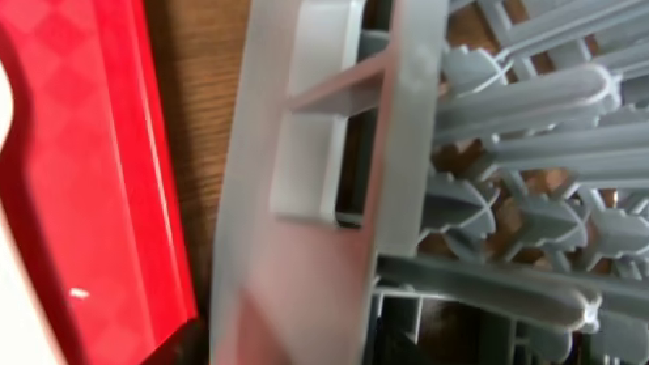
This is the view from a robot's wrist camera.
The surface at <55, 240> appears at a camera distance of 13.1 centimetres.
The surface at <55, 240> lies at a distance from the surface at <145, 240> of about 2.9 centimetres.
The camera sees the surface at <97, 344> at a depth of 13.6 centimetres.
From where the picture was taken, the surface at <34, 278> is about 12.9 centimetres away.
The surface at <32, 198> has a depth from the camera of 12.9 centimetres.
